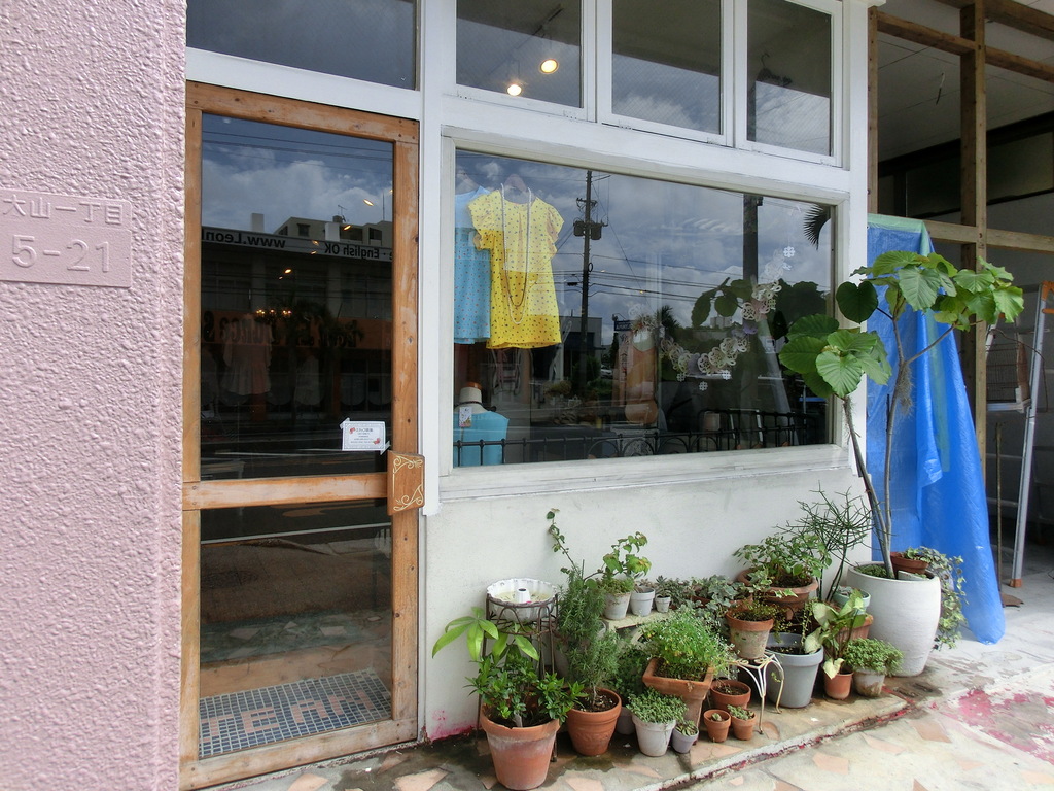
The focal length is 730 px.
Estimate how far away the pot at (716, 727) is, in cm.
258.3
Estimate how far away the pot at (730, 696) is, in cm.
270.4
